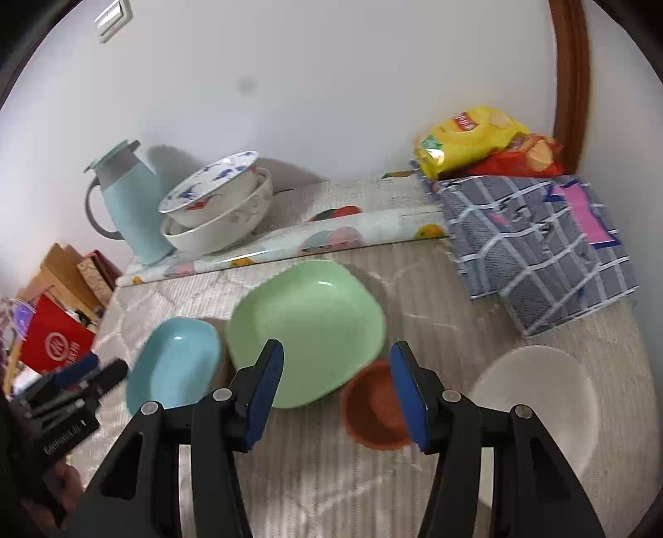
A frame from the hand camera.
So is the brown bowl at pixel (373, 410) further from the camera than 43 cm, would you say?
nope
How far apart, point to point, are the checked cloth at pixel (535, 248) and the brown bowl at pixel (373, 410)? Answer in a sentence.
distance from the checked cloth at pixel (535, 248) to the brown bowl at pixel (373, 410) is roughly 23.1 cm
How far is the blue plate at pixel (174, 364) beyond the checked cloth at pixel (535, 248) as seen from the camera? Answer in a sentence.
The depth of the blue plate at pixel (174, 364) minus the depth of the checked cloth at pixel (535, 248) comes out to 4.4 cm.
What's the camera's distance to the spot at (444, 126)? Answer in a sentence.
Seen from the camera, the spot at (444, 126) lies at a depth of 32.3 cm.
